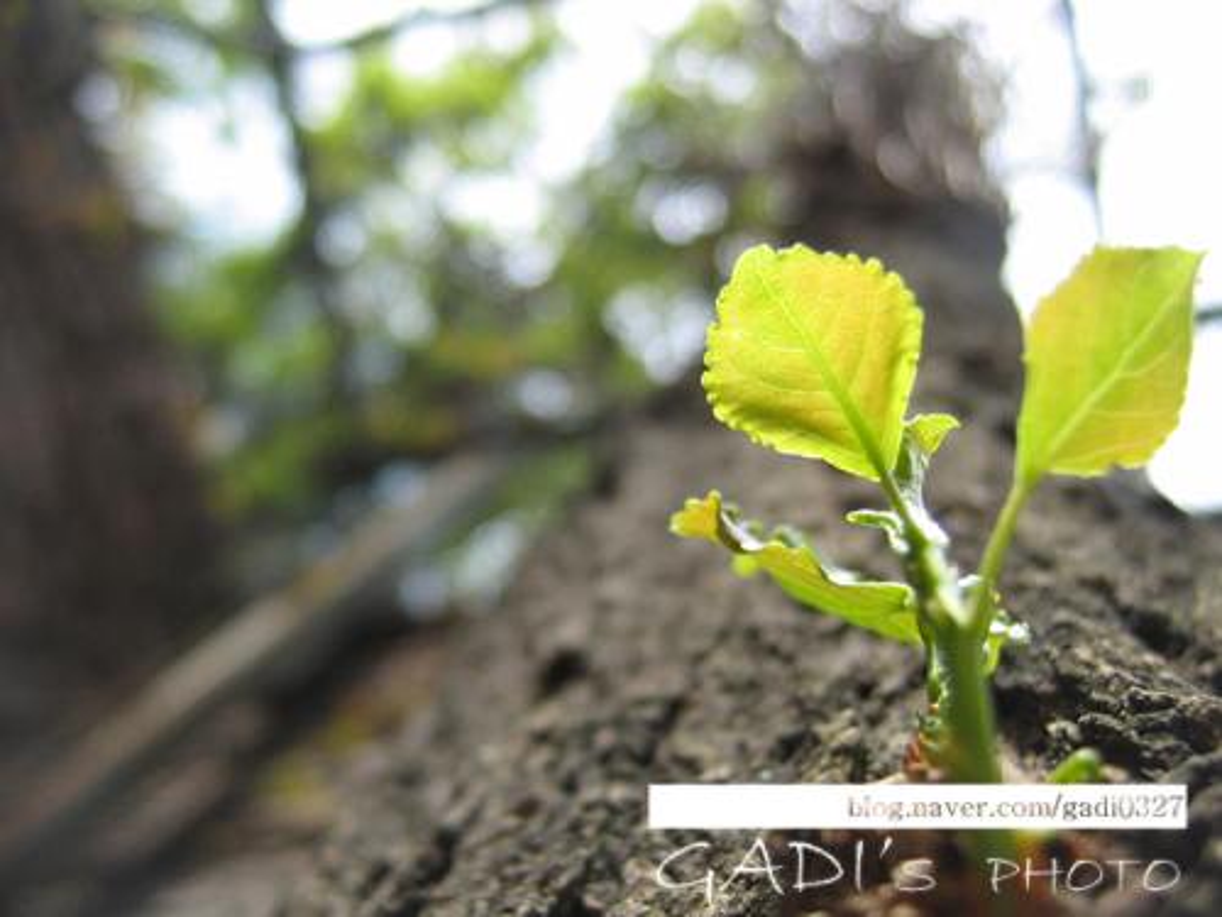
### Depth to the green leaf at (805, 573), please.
Roughly 8cm from the viewpoint.

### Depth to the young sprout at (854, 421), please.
Roughly 8cm from the viewpoint.

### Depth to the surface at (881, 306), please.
Roughly 8cm from the viewpoint.

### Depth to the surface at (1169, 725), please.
Roughly 9cm from the viewpoint.

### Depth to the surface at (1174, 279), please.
Roughly 7cm from the viewpoint.

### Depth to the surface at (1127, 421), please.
Roughly 7cm from the viewpoint.

